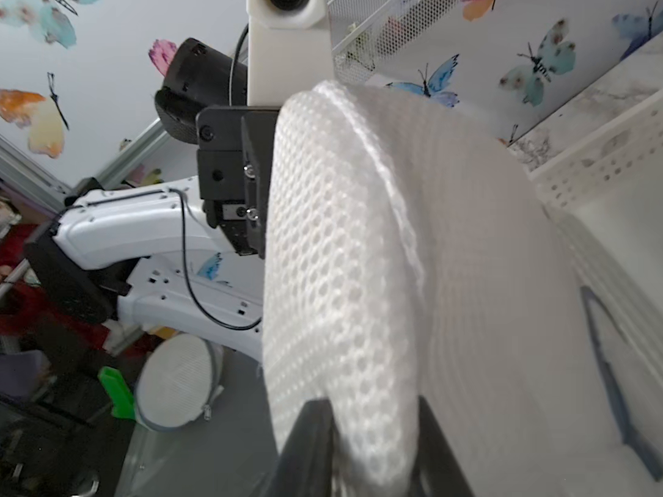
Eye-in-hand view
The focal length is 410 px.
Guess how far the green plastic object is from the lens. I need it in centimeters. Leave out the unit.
84.4

